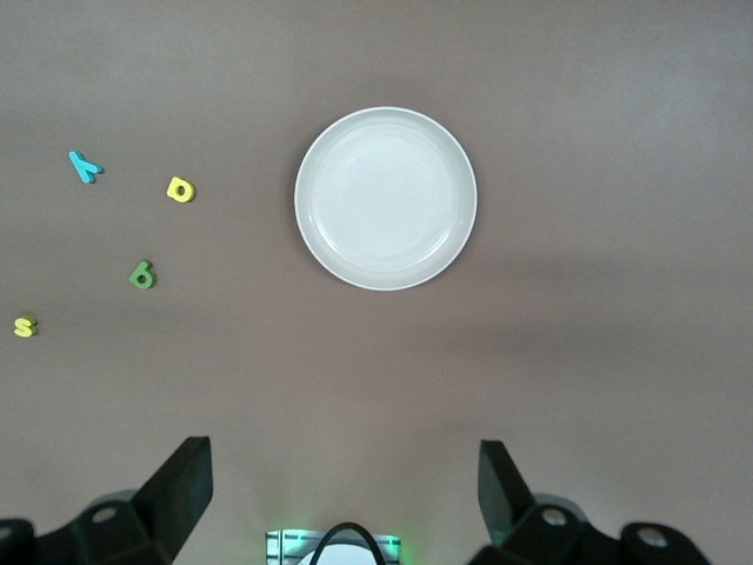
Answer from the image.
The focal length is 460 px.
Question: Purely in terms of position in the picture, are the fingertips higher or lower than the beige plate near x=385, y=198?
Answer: lower

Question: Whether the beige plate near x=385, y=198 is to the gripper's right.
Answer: yes

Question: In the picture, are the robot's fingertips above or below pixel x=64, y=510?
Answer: above

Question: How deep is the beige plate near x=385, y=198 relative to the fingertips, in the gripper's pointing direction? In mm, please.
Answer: 366 mm

